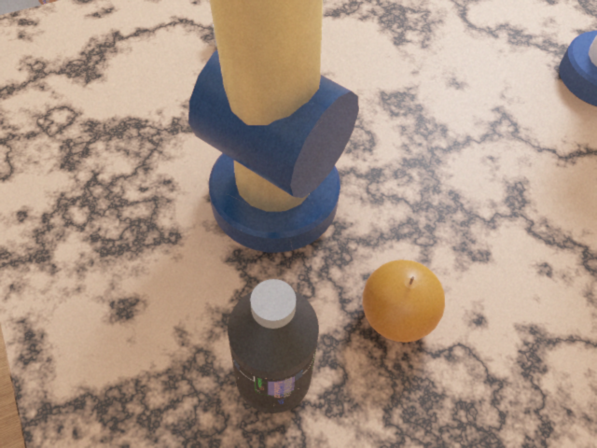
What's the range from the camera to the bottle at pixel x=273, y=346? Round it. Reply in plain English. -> Relative to the camera, the bottle at pixel x=273, y=346 sits at a depth of 40 cm.
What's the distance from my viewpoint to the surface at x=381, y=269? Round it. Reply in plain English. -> The camera sees the surface at x=381, y=269 at a depth of 52 cm.
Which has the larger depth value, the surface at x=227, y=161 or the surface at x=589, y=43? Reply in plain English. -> Of the surface at x=227, y=161 and the surface at x=589, y=43, the one with the larger depth is the surface at x=589, y=43.
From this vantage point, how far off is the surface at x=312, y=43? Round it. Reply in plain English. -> In this image, the depth of the surface at x=312, y=43 is roughly 41 cm.
